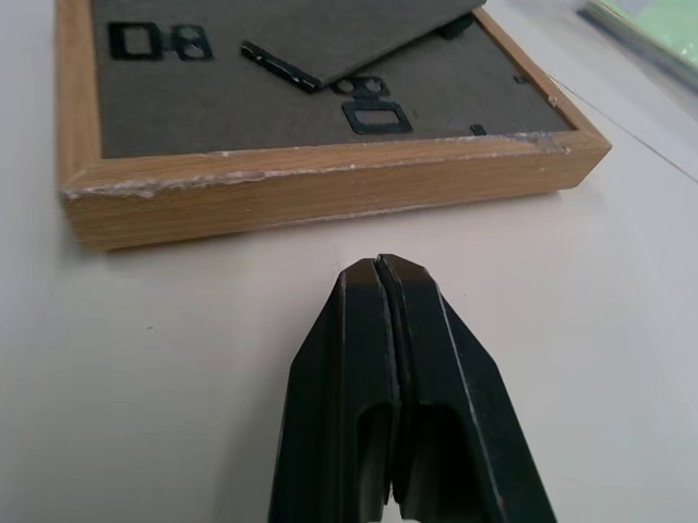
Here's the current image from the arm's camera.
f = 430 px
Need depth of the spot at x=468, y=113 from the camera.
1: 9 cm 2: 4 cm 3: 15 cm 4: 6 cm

3: 15 cm

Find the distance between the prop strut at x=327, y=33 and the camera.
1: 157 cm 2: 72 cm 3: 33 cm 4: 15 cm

4: 15 cm

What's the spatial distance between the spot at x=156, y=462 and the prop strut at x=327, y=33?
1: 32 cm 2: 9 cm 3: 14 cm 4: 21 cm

3: 14 cm

